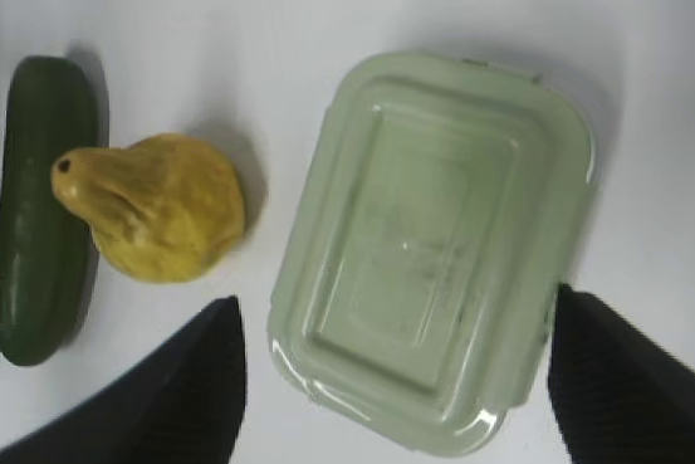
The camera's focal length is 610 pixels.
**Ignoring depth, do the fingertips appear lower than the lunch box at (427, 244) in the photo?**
Yes.

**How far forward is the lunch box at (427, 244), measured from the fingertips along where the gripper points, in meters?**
About 0.092m, forward only.

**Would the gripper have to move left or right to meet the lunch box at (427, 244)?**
That's right.

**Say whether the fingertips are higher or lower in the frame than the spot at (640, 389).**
In the frame, the fingertips appear higher than the spot at (640, 389).

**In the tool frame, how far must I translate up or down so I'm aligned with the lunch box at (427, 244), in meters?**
The gripper should go 0.028m down.

